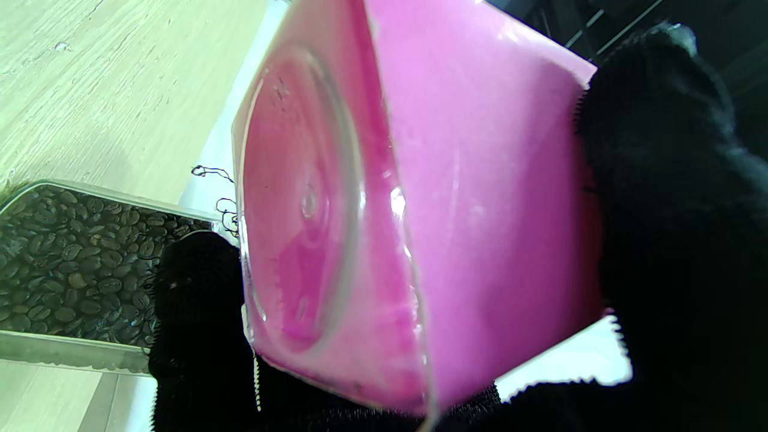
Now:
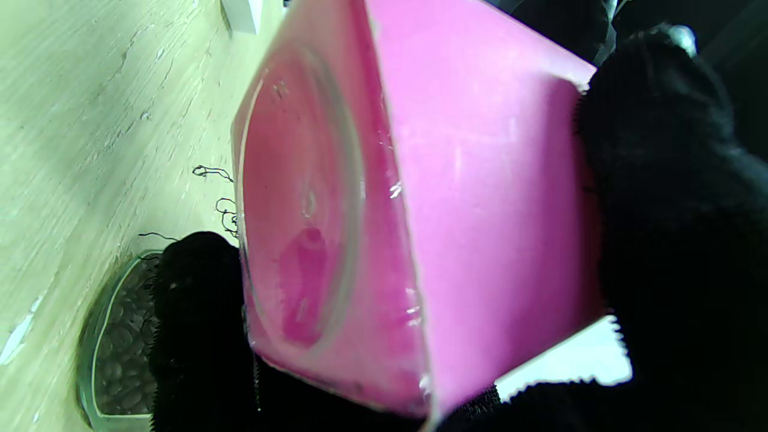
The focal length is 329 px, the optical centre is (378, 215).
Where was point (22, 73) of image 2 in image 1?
out of view
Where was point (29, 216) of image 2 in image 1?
out of view
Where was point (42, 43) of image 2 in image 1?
out of view
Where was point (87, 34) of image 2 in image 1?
out of view
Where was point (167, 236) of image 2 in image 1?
[77, 167]
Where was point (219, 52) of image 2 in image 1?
out of view
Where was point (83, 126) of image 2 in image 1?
out of view
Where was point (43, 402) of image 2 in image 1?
out of view
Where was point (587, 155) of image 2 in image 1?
on the gripper
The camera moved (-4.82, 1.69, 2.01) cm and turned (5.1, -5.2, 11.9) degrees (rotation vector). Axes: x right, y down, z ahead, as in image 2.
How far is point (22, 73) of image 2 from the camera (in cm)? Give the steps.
Match in image 1: out of view, so can't triangulate
Depth ~ 11.9 cm
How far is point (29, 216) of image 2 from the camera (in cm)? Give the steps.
Match in image 1: out of view, so can't triangulate
Depth ~ 12.7 cm
